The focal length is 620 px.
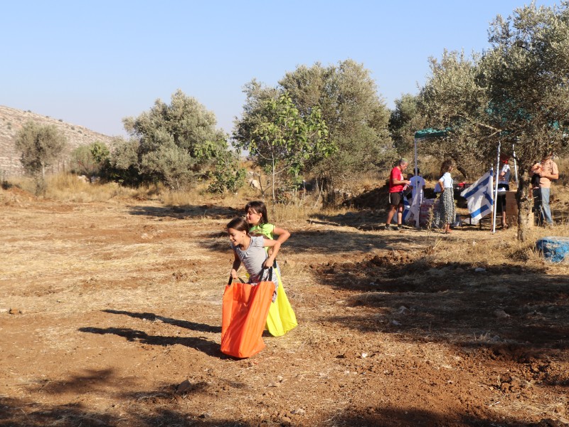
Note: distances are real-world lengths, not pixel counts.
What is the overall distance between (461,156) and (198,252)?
5.44 metres

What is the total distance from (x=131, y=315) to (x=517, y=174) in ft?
35.9

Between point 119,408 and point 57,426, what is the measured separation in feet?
1.54

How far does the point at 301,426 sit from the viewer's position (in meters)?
4.12

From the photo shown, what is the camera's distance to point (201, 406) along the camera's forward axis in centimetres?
451

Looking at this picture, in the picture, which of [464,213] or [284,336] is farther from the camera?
[464,213]

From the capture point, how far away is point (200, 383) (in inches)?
195

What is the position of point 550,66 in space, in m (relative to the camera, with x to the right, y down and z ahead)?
(4.13, -2.28, 9.68)

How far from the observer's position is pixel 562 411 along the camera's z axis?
167 inches

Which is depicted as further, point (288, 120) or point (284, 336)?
point (288, 120)

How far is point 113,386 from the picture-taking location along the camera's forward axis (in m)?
5.09

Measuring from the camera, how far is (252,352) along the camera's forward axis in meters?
5.60

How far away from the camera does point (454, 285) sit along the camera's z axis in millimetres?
8495

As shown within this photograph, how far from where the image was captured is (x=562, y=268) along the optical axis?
28.6ft

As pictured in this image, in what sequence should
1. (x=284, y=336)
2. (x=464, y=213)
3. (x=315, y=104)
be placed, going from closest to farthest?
(x=284, y=336) → (x=464, y=213) → (x=315, y=104)

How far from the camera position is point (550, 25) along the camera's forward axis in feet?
32.7

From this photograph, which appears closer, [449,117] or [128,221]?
[449,117]

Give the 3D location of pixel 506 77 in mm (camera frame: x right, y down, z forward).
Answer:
(3635, -2229, 10197)

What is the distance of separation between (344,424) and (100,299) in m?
5.26

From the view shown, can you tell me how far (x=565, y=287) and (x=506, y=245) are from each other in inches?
118

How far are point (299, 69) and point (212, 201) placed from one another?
603 cm

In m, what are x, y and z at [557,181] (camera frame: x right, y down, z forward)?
(8.35, -0.99, 19.10)

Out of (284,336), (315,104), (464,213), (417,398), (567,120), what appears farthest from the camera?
(315,104)
